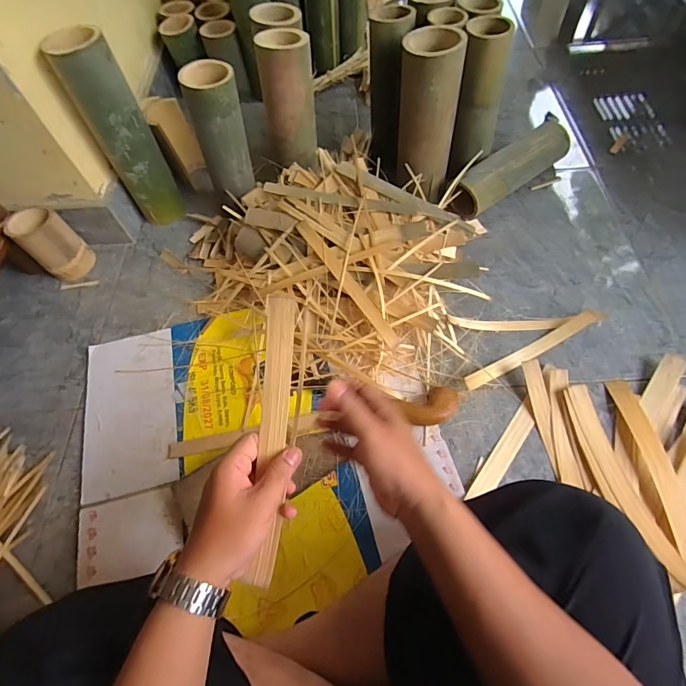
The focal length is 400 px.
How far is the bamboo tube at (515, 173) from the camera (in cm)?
83.1
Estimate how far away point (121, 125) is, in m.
0.700
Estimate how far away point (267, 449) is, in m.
0.374
